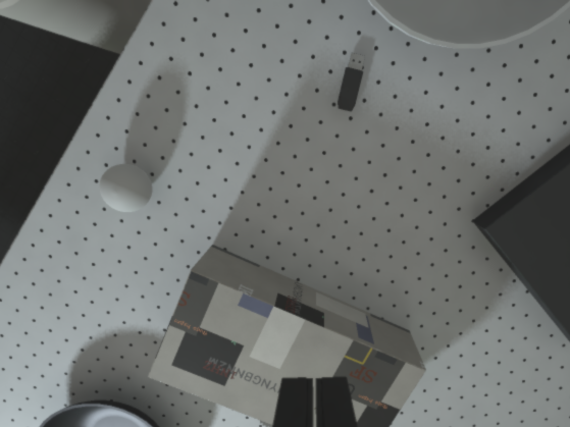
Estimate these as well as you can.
### Must the jaws be moved left so they line up with the box at (277, 336)? Reply YES or NO.
YES

### Q: lateral offset of the plug from the end effector's fingertips.
right 3.4 centimeters

### Sideways move to line up with the ball, please.
left 15.7 centimeters

### What lateral offset separates the surface at (392, 178) from the gripper's fingertips?
right 7.5 centimeters

